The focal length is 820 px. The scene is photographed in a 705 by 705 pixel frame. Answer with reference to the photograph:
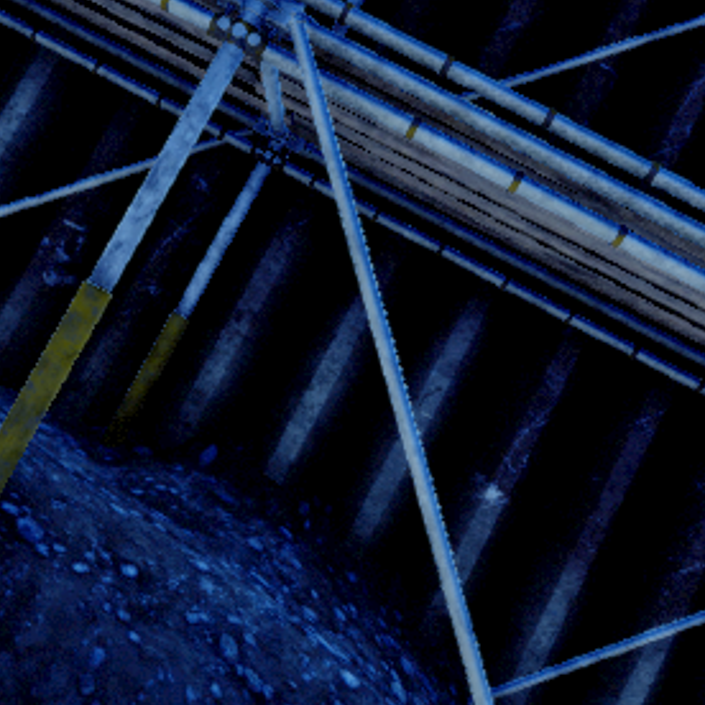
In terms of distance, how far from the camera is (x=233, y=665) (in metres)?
2.61

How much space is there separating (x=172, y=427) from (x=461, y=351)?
1.46 m

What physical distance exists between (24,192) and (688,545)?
12.3ft

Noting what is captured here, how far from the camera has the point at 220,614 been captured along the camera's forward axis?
9.05 feet

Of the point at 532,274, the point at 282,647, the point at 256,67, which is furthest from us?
the point at 532,274

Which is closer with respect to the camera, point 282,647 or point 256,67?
point 282,647

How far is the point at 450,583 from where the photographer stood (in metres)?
2.37

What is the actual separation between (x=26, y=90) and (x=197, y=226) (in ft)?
3.63

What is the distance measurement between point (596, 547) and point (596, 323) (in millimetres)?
1088

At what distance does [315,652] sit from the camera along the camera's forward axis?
2911mm

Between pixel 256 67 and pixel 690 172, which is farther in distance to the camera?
pixel 690 172

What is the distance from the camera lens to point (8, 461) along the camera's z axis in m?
2.35

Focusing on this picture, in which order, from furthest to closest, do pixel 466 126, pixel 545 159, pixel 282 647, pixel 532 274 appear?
1. pixel 532 274
2. pixel 282 647
3. pixel 466 126
4. pixel 545 159

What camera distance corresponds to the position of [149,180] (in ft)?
7.80

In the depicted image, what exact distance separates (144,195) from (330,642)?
72.0 inches

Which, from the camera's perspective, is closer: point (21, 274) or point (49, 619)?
point (49, 619)

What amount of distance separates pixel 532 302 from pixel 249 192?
1.47 m

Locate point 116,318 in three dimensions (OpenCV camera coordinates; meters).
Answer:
(-1.16, -0.18, 3.99)

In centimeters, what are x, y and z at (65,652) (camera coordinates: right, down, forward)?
(-78, 80, 228)

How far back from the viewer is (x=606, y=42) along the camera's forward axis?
4.11m

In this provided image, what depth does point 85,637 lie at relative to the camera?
92.2 inches

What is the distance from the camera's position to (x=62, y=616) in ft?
7.70

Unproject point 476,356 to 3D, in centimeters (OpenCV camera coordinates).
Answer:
(62, 0, 413)
